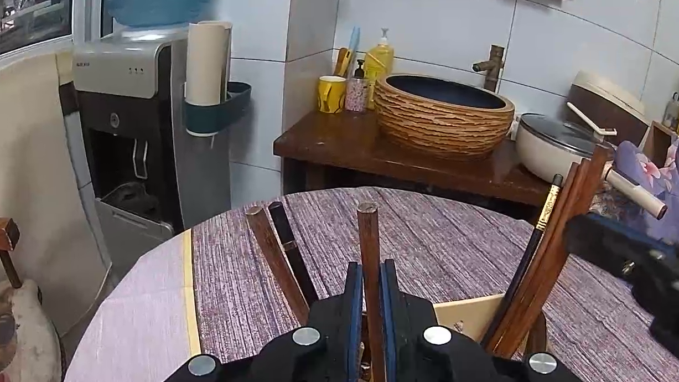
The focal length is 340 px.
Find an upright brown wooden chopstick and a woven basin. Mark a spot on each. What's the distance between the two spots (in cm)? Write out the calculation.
Upright brown wooden chopstick: at (368, 244), depth ≈ 13.2 cm
Woven basin: at (441, 117), depth ≈ 72.5 cm
Gap in the image plane ≈ 23.0 cm
Depth gap = 72.5 - 13.2 = 59.3 cm
Straight-line distance = √(gap in the image plane² + depth gap²) = √(23.0² + 59.3²) = 63.6 cm
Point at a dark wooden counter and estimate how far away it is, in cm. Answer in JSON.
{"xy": [347, 143], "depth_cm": 82.2}
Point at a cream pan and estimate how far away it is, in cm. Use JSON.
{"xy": [552, 143], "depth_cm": 69.4}
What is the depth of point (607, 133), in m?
0.70
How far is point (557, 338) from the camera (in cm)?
35.1
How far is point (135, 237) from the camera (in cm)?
71.3
